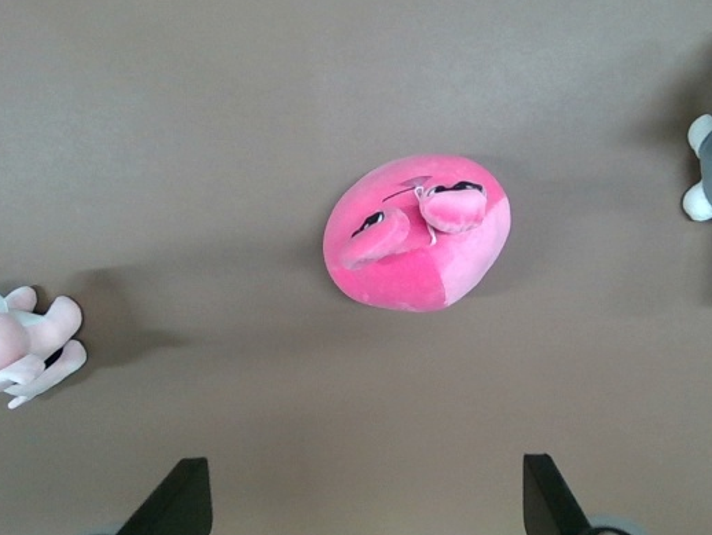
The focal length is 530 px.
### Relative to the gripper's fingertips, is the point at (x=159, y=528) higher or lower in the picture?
In the picture, the point at (x=159, y=528) appears lower than the gripper's fingertips.

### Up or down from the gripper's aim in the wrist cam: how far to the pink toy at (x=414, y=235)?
I'd say 5.7 cm up.

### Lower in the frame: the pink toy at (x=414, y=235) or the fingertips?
In the frame, the fingertips appear lower than the pink toy at (x=414, y=235).

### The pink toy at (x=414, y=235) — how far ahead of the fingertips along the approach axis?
28.2 cm in the pointing direction.

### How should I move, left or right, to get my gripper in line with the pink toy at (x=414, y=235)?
Right!

